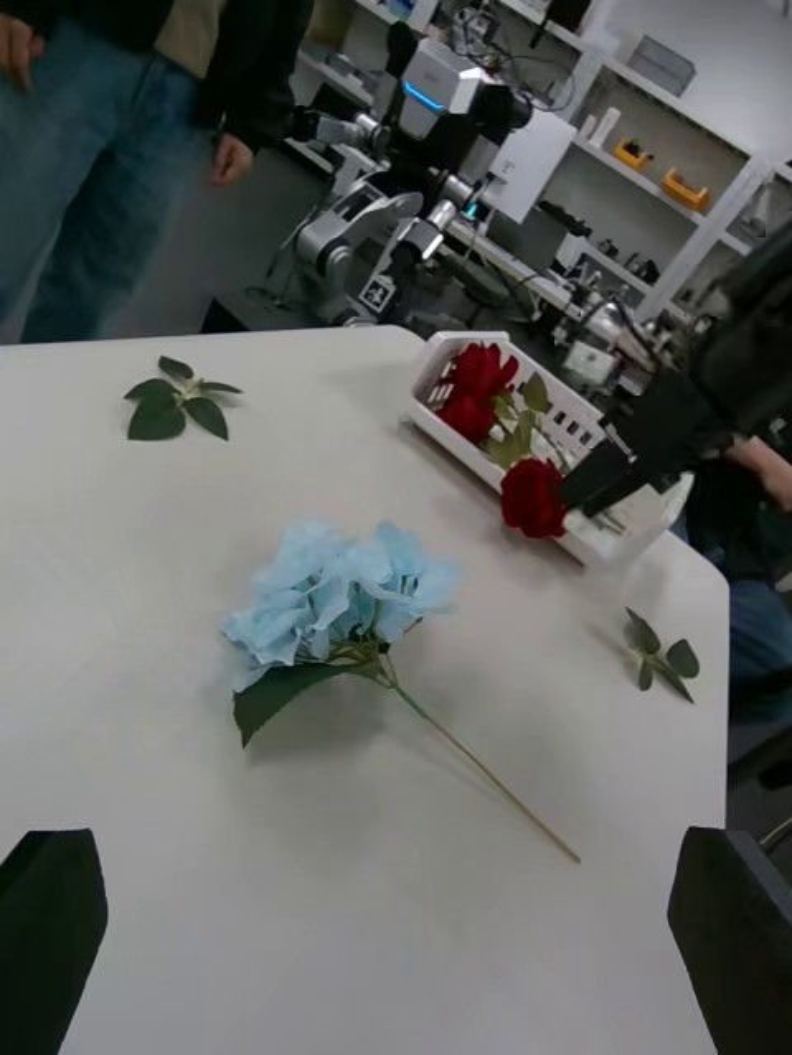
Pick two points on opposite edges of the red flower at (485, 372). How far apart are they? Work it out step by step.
Actual span ≈ 8.0 cm
Edge pixels: (453, 370), (514, 374)
Span in pixels = √((514 − 453)² + (374 − 370)²) = 61 px
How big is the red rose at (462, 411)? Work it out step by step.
Actual span ≈ 6.7 cm
Edge pixels: (447, 401), (490, 430)
Span in pixels = √((490 − 447)² + (430 − 401)²) = 52 px
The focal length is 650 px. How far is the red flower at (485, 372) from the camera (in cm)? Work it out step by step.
Depth = focal length × actual span ÷ span in pixels = 650 × 8.0 ÷ 61 = 85.2 cm
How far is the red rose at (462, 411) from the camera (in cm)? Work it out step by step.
Depth = focal length × actual span ÷ span in pixels = 650 × 6.7 ÷ 52 = 83.8 cm
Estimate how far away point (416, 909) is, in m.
0.36
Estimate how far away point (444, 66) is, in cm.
192.9
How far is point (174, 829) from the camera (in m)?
0.32
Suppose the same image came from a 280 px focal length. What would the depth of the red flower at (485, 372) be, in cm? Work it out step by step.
Depth = focal length × actual span ÷ span in pixels = 280 × 8.0 ÷ 61 = 36.7 cm
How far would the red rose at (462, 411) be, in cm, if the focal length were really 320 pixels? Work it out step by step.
Depth = focal length × actual span ÷ span in pixels = 320 × 6.7 ÷ 52 = 41.2 cm
